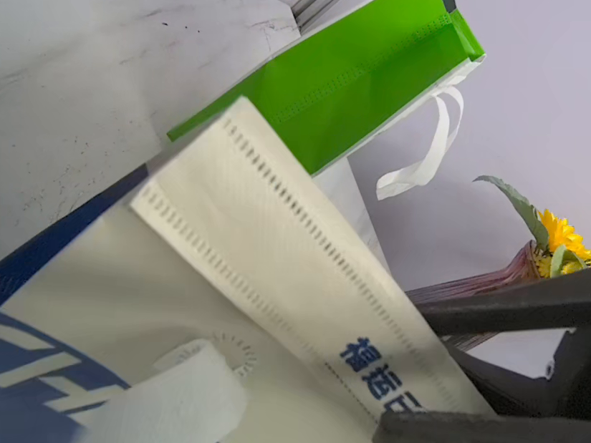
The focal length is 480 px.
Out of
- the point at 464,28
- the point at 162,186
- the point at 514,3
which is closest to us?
the point at 162,186

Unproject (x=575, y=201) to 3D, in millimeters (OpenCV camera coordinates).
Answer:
(382, -26, 628)

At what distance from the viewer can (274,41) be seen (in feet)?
2.355

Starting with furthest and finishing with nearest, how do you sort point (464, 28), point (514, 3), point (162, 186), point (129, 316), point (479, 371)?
point (514, 3) > point (464, 28) > point (479, 371) > point (129, 316) > point (162, 186)

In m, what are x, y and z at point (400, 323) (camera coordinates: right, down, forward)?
(0.030, 0.027, 0.135)

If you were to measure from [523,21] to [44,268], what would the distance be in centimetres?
70.2

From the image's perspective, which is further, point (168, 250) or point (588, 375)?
point (588, 375)

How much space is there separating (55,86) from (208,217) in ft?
1.172

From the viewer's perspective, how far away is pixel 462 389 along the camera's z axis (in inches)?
5.68

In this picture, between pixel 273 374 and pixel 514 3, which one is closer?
pixel 273 374

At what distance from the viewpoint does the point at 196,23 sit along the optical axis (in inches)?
23.24

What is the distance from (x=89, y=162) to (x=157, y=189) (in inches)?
12.86

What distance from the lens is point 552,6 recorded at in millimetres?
625

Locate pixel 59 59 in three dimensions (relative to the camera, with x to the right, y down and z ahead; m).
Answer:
(-0.197, -0.128, 0.424)

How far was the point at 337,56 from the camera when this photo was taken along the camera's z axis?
0.386 m

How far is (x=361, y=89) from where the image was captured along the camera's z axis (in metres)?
0.392

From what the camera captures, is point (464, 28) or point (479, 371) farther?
point (464, 28)

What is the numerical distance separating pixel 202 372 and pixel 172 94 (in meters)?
0.418

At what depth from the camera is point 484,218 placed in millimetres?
702

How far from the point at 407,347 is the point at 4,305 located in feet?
0.363

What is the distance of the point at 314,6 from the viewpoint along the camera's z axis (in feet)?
2.709

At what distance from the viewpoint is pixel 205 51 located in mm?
581

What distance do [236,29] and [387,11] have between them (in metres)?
0.339
